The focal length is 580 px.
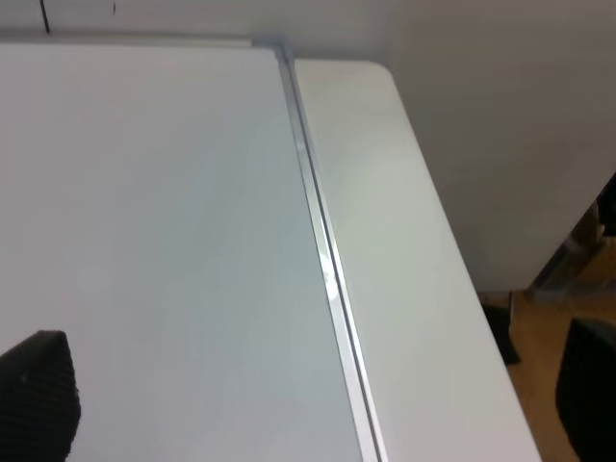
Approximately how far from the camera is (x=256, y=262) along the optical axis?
494 millimetres

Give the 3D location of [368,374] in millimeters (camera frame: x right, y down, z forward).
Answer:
(47, 107, 443)

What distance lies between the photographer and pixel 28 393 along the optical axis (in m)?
0.100

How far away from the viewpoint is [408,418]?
1.394ft

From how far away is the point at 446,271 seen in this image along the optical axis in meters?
0.523

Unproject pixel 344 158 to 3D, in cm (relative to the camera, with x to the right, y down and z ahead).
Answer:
(4.0, -7.9, 60.3)

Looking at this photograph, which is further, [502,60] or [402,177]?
[502,60]

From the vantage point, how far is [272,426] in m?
0.403

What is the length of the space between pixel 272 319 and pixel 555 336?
1.141m

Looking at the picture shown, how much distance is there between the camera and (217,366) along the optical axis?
426 millimetres

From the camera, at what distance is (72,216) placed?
0.493m

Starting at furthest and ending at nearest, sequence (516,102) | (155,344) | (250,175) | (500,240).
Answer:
(500,240)
(516,102)
(250,175)
(155,344)

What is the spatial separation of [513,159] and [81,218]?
2.582ft

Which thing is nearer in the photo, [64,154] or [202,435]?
[202,435]

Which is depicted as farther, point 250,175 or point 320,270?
point 250,175

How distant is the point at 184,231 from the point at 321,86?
0.920 ft

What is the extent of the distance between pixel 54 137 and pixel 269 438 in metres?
0.351

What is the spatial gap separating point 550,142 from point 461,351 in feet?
2.139

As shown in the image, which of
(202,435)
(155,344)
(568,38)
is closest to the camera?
(202,435)

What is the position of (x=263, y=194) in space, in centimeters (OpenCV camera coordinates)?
(-4.0, -3.8, 54.8)

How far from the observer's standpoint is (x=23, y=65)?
0.621 meters

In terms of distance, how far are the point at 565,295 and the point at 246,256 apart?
1.129 meters

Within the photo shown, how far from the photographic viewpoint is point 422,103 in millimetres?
885
